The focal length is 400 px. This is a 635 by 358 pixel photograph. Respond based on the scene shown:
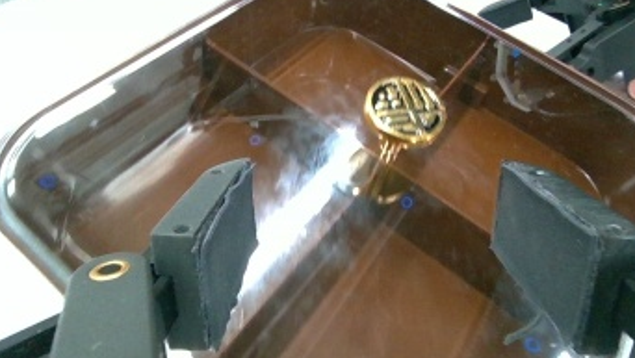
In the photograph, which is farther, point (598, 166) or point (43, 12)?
point (43, 12)

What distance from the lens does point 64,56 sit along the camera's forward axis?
0.926 feet

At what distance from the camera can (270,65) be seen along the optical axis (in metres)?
0.28

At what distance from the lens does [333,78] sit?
280 millimetres

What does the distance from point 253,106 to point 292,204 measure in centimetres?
6.5

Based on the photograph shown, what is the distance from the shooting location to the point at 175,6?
32.0 centimetres

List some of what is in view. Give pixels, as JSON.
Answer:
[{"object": "round gold knob", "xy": [403, 110]}, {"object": "glass lid", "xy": [318, 173]}]

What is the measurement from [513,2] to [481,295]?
24.2 centimetres

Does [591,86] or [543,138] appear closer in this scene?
[591,86]

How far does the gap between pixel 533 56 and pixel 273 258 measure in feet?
0.62

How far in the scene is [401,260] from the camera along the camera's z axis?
21.4cm

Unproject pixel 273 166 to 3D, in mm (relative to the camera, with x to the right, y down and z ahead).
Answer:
(-25, -8, 236)

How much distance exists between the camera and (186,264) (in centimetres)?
7.0

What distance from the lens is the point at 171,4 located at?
1.052 ft

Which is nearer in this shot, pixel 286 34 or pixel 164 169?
pixel 164 169

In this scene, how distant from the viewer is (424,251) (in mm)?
217

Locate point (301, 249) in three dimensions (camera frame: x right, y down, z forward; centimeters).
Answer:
(-0.8, 3.7, 21.3)

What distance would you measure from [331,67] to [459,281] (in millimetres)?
166
